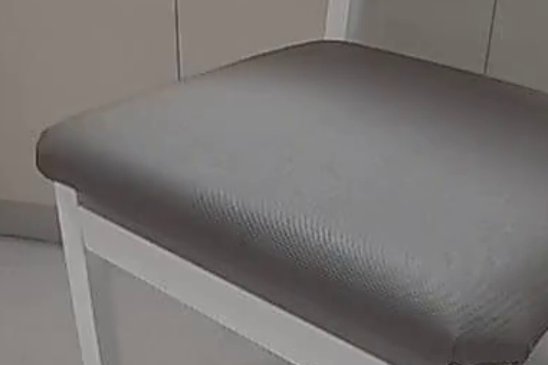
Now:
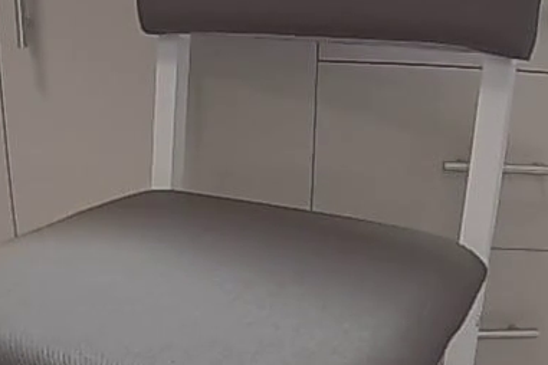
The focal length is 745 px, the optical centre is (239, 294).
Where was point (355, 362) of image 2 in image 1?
[533, 239]
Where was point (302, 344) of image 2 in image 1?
[481, 213]
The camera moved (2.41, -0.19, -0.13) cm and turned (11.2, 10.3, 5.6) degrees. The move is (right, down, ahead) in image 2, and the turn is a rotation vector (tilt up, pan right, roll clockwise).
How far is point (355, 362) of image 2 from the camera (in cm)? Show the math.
Same point in image 1: (533, 239)
Lens distortion: too large to triangulate
Estimated depth ~ 42.7 cm
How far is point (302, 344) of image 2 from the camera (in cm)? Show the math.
Same point in image 1: (481, 213)
Lens distortion: too large to triangulate
Estimated depth ~ 44.5 cm
